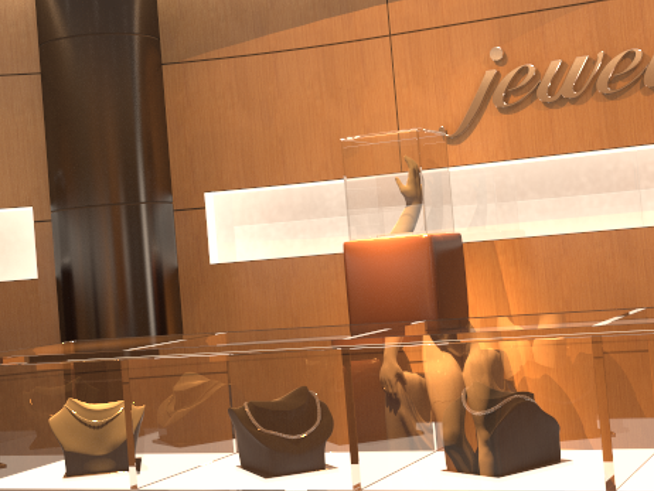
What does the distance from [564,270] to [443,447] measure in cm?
354

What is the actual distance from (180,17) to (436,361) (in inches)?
176

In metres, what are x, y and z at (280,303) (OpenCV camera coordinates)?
(-0.26, 0.32, 6.98)

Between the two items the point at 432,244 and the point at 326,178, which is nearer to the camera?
the point at 432,244

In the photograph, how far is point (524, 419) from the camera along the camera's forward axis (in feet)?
9.57

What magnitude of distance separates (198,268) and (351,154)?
56.1 inches

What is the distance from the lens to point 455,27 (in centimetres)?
660

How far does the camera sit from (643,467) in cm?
281

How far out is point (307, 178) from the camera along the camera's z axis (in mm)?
6934

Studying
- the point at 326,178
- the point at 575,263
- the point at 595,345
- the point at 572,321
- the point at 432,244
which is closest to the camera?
the point at 595,345

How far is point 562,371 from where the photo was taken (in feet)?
9.44

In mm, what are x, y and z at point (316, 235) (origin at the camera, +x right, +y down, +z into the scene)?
(-59, -56, 6934)

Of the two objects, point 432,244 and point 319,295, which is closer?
point 432,244

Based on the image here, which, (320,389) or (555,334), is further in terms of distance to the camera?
(320,389)

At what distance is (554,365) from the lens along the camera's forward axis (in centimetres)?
288

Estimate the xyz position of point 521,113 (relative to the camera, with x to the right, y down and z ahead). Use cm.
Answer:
(100, -68, 647)

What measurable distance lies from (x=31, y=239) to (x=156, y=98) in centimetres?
130

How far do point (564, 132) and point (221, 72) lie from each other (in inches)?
76.8

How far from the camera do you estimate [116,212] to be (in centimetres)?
603

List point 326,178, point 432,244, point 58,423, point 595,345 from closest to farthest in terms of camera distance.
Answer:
1. point 595,345
2. point 58,423
3. point 432,244
4. point 326,178

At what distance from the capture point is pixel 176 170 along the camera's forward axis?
7045 millimetres

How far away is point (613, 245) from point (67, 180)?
272 centimetres

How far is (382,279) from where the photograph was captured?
19.5 feet
